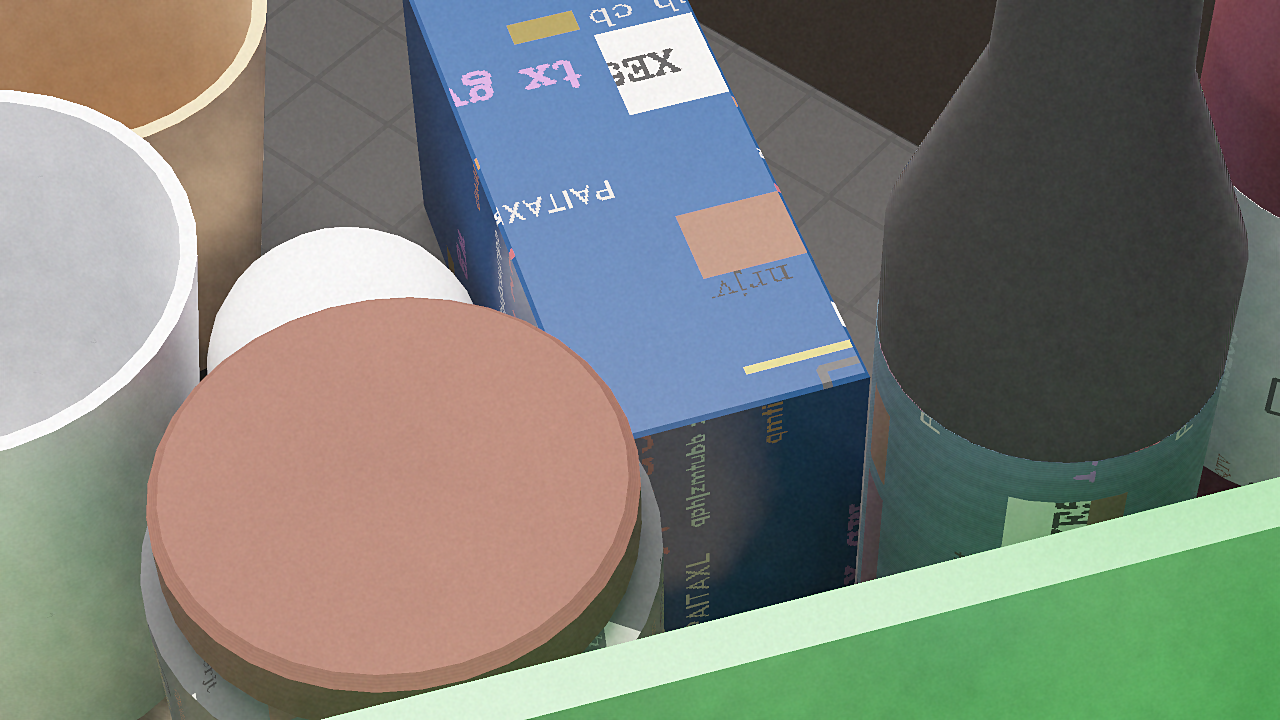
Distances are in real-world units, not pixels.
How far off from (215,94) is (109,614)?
0.106 m

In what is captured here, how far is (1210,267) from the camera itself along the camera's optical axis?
1.514 feet

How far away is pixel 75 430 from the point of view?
0.494 m

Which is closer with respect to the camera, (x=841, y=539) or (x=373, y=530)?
(x=373, y=530)

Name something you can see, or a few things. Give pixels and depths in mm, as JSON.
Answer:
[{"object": "jar", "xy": [392, 514], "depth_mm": 478}]

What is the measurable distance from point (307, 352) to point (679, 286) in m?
0.089

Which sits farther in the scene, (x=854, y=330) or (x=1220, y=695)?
(x=854, y=330)

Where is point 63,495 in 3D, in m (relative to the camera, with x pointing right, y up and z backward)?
(-0.101, -0.024, -0.507)

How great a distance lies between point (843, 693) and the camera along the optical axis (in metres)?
0.464

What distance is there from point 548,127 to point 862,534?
0.360 feet

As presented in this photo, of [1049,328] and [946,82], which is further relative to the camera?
[946,82]

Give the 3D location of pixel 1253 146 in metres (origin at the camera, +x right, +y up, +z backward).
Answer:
(0.107, 0.037, -0.507)

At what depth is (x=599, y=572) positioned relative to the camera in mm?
471

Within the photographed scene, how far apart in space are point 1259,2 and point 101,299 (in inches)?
9.02

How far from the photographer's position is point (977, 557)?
18.14 inches

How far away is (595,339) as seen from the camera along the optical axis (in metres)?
0.552

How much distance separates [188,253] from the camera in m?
0.516

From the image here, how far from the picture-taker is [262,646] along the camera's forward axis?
46.2cm
